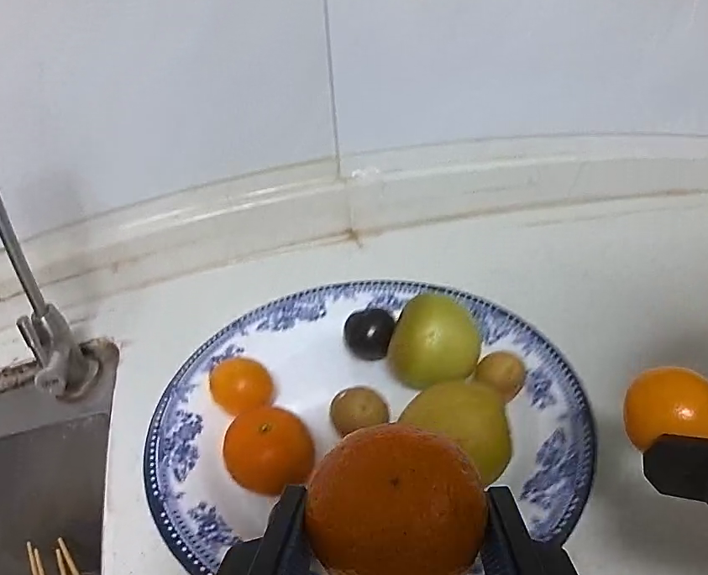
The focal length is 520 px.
What distance is the spot at pixel (487, 454) from the camera at, in mm? Tell me briefly. It's about 187 mm away.
Estimate the camera's range to the spot at pixel (153, 295). Give it in mm. Tell me briefly. Maybe 371 mm.
Work out how far the spot at pixel (74, 39) is from the camera's viewpoint. Give it in mm. Tell me briefly. Estimated at 286 mm.
Check the photo: how much farther is the spot at pixel (144, 190) than the spot at pixel (275, 550), in mm? Tell me briefly. It's 277 mm farther away.
Give the depth of the spot at pixel (120, 243) relative to the camera. Give it in mm. Tell me briefly. Depth: 363 mm.
